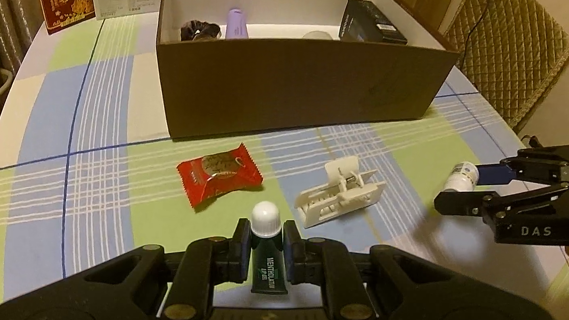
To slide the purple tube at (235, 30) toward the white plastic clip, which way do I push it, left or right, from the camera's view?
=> right
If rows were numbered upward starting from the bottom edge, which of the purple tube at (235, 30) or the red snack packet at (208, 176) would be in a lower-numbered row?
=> the red snack packet
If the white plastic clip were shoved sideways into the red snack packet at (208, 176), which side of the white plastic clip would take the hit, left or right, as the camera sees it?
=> left
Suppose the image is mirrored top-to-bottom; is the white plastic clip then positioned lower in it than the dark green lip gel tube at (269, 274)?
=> yes
